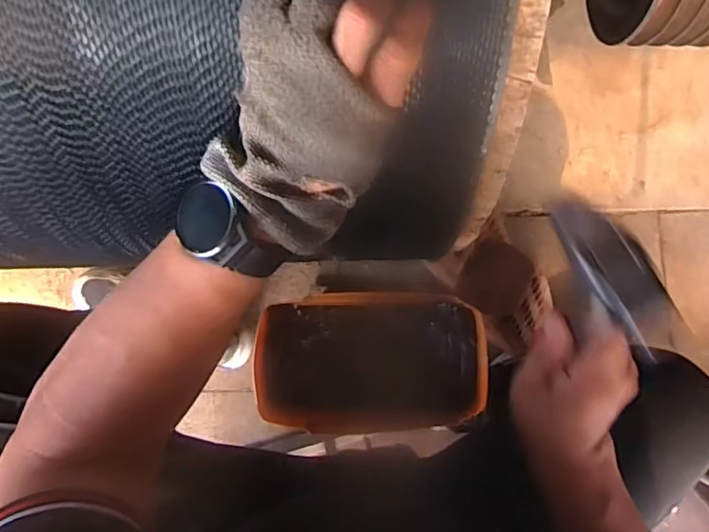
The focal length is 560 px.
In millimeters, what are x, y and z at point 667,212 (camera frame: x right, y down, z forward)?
(539, -92, 934)

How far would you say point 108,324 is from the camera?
1.128ft

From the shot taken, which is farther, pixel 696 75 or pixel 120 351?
pixel 696 75

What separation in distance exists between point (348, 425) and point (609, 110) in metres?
0.74

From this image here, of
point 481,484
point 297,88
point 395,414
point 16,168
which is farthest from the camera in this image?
point 481,484

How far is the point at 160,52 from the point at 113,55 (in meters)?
0.03

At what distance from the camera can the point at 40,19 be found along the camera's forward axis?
0.31m

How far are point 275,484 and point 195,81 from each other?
0.43 m

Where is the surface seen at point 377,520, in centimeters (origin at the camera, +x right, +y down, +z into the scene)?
(2.6, 27.5, 60.8)

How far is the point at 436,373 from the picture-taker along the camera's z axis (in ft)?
1.76

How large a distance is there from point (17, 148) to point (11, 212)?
68 millimetres

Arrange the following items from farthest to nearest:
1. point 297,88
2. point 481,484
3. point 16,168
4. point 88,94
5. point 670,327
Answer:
point 670,327, point 481,484, point 16,168, point 88,94, point 297,88

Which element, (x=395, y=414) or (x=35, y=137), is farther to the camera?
(x=395, y=414)

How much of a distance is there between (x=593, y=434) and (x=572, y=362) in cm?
7.2

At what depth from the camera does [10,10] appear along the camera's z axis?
306 millimetres

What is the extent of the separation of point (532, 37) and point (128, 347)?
11.89 inches

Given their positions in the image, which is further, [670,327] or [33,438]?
[670,327]

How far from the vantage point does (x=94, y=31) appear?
1.029 ft

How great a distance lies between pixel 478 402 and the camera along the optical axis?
52.7 cm

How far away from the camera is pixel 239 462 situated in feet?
1.93

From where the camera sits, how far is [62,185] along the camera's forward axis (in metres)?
0.39

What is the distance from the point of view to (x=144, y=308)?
0.34 metres

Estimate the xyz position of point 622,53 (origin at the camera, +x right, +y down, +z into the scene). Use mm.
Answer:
(462, -367, 939)
